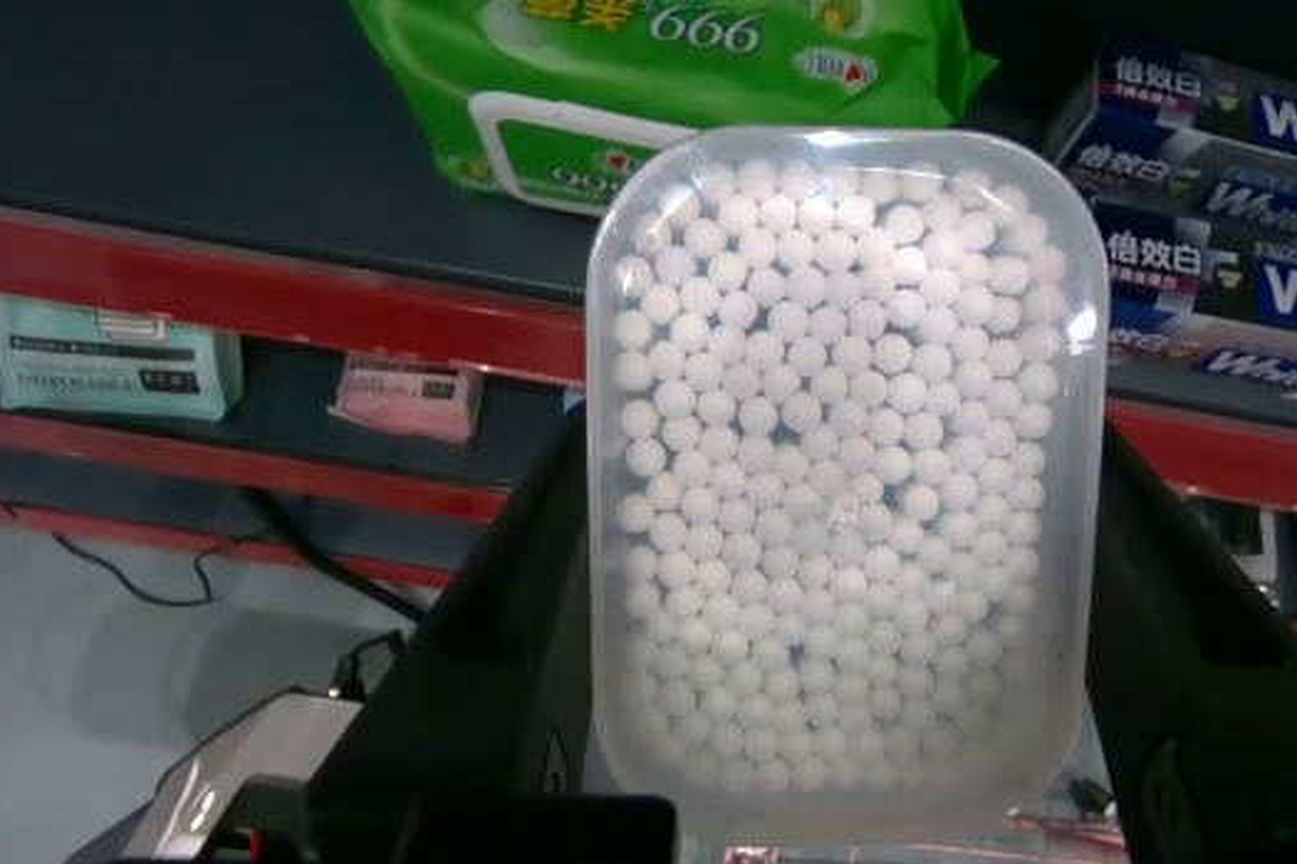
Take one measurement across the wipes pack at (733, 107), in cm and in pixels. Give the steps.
Physical size: about 19.0 cm
Edges: (414, 107), (961, 107)
Size in the image = 961 - 414 = 547 px
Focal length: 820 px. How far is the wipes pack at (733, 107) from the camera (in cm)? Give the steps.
Depth = focal length * physical size / size in the image = 820 * 19.0 / 547 = 28.5 cm
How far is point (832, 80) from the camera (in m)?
0.266
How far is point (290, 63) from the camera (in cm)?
36.7
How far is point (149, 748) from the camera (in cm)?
123.3
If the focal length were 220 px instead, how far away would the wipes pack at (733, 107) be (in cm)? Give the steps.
Depth = focal length * physical size / size in the image = 220 * 19.0 / 547 = 7.6 cm
